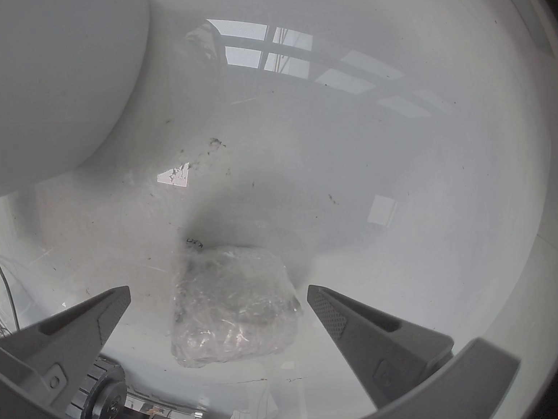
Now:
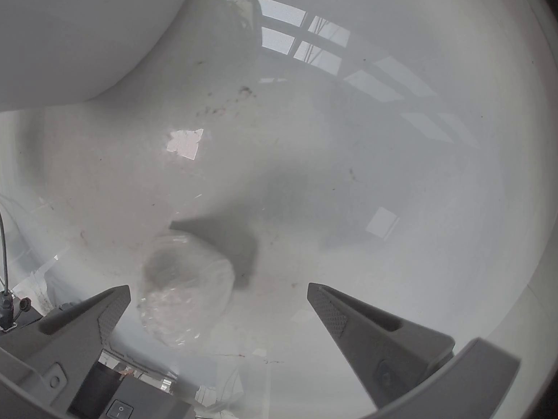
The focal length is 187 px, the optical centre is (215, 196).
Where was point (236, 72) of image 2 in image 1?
[202, 125]
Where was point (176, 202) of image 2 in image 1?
[171, 252]
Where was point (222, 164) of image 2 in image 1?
[206, 213]
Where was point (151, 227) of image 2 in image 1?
[152, 277]
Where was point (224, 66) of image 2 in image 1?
[190, 121]
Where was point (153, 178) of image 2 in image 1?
[145, 234]
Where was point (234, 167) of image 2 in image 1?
[218, 213]
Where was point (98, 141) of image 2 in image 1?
[87, 206]
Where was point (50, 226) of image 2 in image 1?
[55, 286]
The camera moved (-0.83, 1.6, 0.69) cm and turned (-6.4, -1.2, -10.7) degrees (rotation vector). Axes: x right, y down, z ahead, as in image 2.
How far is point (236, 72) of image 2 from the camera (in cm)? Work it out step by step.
In image 1: (202, 125)
Lens distortion: too large to triangulate
Depth by eye ≈ 9.4 cm
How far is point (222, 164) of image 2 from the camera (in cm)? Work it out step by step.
In image 1: (206, 213)
Lens distortion: small
Corrected for the turn = (206, 213) rotated by (6.4, 1.2, 10.7) degrees = (209, 191)
Parallax in y = 191 - 164 = 27 px
Pixels from centre = 191 - 196 = -5 px
Depth = (focal length · move down - pixels from centre · move ahead) / parallax = (187 · 1.6 - (-5) · 0.69) / 27 = (299.2 - (-3.45)) / 27 = 302.65 / 27 = 11.2 cm
